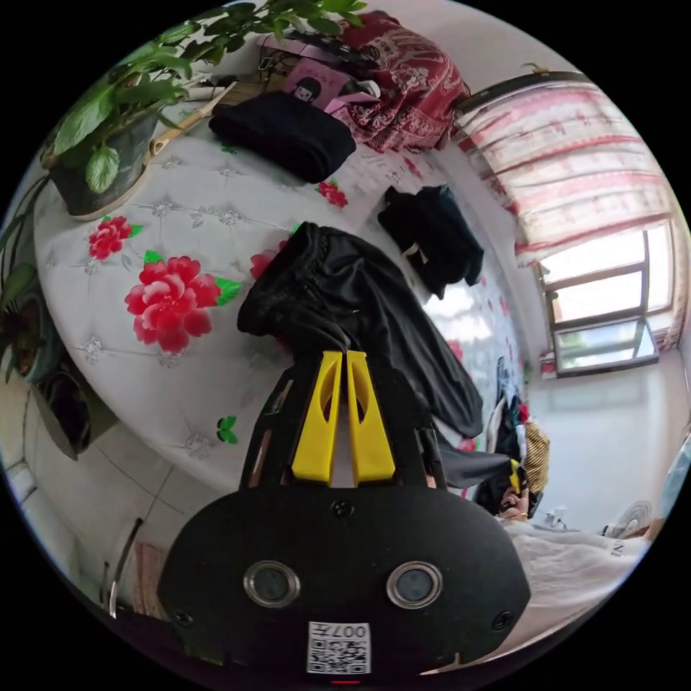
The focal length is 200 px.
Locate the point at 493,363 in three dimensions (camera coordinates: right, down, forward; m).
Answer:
(0.775, 0.061, 0.913)

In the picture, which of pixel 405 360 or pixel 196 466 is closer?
pixel 196 466

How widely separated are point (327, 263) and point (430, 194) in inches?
12.48

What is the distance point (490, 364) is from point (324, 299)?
0.958m

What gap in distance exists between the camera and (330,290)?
311 mm

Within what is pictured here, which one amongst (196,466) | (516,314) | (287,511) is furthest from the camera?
(516,314)

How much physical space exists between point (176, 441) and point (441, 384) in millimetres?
559

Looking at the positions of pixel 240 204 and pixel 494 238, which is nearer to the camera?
pixel 240 204

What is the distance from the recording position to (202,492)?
0.584 feet

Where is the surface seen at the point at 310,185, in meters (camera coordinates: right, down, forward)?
(-0.079, -0.354, 0.342)

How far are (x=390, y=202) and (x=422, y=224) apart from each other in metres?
0.134

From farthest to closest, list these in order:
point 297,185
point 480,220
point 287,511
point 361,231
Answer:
point 480,220
point 361,231
point 297,185
point 287,511

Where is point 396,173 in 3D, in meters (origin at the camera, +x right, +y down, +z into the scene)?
(0.191, -0.704, 0.601)

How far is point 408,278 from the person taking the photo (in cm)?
49.8

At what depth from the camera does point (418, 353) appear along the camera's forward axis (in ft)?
1.437

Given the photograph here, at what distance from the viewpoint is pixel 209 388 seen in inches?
8.32

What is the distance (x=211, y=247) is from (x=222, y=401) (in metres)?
0.213

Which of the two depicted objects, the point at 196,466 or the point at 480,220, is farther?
the point at 480,220

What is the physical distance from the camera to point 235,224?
0.816 ft

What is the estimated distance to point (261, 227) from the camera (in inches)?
10.83

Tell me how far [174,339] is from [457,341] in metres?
0.741

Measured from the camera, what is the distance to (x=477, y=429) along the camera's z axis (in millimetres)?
644

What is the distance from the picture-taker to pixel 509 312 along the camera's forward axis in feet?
4.926
